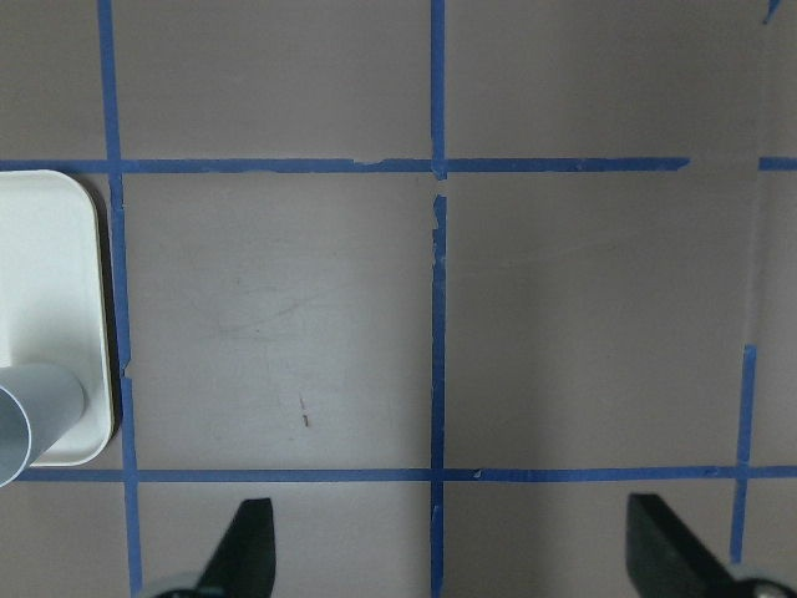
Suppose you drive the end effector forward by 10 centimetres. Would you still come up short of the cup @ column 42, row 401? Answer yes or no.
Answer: yes
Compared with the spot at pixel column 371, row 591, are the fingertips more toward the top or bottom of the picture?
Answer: top
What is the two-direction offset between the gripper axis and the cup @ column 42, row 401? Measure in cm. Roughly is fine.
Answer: 25 centimetres left, 3 centimetres down
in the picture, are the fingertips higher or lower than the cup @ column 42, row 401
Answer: lower
